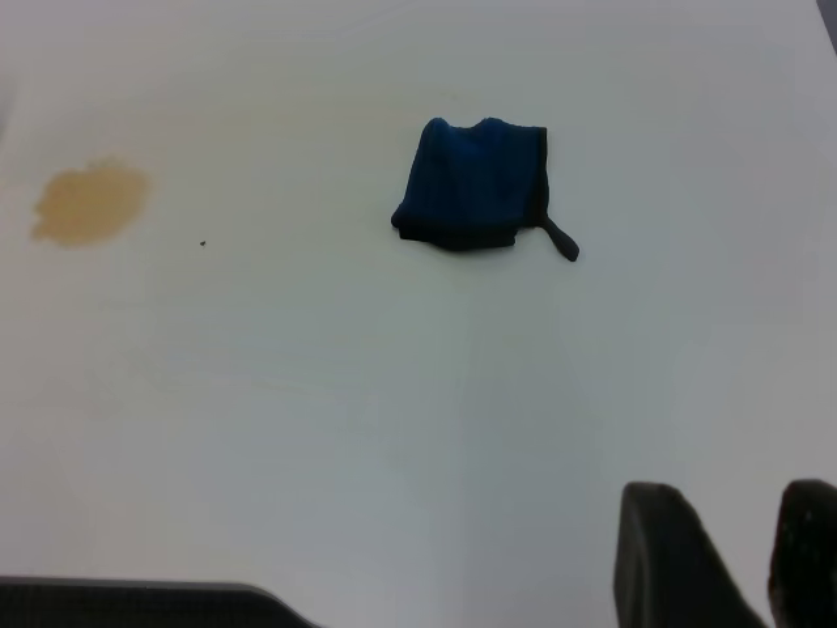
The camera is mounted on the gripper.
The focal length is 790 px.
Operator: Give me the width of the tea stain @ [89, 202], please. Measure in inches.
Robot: 3.5 inches
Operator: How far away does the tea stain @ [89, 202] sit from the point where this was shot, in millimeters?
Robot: 609 millimeters
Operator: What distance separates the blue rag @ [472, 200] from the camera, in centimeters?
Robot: 59.0 centimeters
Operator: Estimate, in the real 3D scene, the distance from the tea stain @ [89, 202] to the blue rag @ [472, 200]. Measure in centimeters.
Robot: 29.1 centimeters
